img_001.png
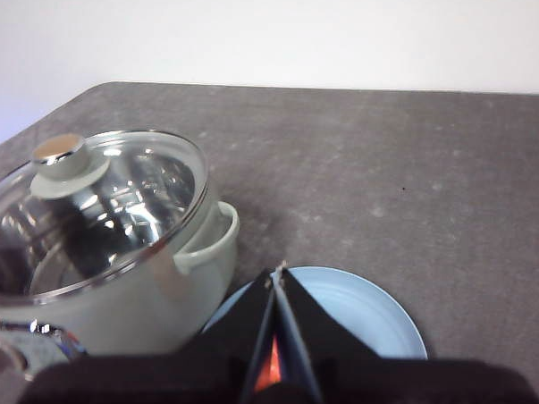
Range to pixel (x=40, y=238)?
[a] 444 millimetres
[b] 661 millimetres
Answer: a
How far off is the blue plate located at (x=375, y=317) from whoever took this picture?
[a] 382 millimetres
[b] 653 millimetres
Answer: a
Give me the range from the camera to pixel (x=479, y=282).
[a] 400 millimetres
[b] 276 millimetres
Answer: a
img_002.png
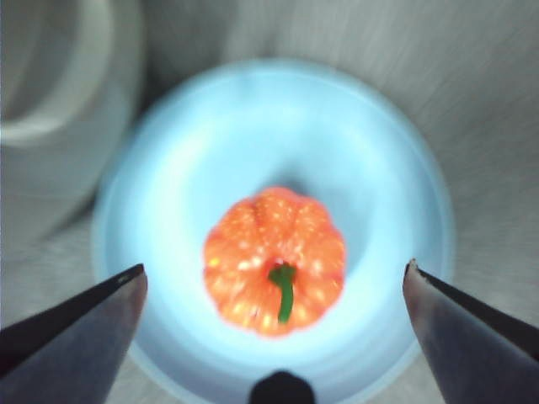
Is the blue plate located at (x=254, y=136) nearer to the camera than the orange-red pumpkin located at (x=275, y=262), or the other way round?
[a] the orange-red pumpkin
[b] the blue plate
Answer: a
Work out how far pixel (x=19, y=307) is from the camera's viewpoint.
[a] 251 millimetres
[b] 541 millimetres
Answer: a
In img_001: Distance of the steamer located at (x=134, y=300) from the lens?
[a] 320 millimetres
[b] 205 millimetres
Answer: a
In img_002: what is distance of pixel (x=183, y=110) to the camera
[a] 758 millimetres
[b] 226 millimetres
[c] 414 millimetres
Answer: b
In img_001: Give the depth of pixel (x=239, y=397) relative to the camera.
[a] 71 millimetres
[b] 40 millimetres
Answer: a
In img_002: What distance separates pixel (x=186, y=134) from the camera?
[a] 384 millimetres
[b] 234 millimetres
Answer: b
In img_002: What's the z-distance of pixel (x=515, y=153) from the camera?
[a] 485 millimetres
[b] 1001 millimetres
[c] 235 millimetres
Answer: c
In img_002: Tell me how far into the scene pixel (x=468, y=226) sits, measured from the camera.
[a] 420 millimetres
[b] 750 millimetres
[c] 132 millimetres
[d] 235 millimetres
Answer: d
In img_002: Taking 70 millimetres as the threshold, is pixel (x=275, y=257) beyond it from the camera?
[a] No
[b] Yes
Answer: b
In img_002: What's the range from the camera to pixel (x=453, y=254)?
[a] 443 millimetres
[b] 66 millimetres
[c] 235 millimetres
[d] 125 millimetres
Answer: c
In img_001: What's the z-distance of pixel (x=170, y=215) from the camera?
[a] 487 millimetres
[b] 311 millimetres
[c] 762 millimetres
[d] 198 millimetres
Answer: a
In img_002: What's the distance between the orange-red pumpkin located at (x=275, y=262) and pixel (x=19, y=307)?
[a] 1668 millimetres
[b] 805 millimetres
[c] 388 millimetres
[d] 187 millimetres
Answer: d
